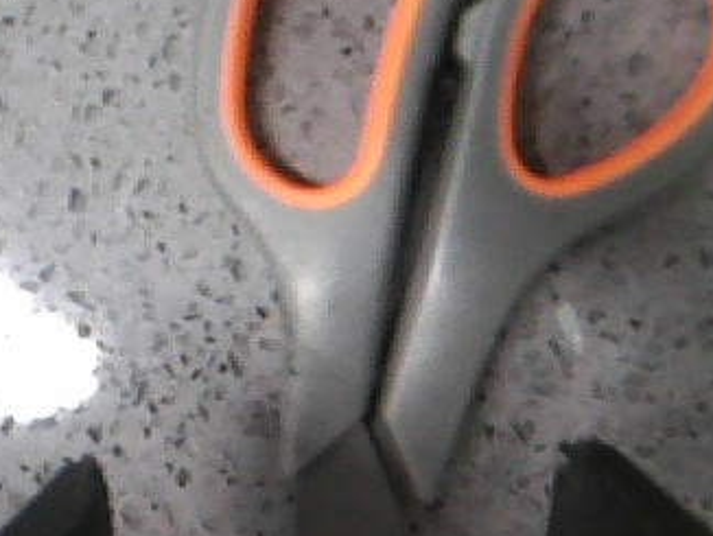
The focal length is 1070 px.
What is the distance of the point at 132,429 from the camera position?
155 mm

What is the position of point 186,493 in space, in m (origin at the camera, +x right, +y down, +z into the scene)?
(-0.025, 0.033, 0.156)

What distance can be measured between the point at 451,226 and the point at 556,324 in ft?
0.081

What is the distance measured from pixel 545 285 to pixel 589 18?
0.040m

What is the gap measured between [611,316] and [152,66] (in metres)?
0.076

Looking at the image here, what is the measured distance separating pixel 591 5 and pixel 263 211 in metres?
0.057

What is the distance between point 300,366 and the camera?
0.488 ft

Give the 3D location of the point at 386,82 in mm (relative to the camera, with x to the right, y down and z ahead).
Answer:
(4, -25, 146)

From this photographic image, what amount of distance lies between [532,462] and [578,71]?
0.058 m

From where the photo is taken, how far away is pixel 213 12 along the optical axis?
0.479 feet

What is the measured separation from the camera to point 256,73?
154mm

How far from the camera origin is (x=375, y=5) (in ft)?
0.507

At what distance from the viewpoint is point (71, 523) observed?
9.7 centimetres

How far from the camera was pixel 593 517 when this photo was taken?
0.333 ft

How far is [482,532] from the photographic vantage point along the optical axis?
0.160 metres

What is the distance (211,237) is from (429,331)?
34 mm

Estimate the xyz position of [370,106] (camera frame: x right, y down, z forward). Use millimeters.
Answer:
(2, -22, 147)

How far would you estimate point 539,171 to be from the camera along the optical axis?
15.6cm
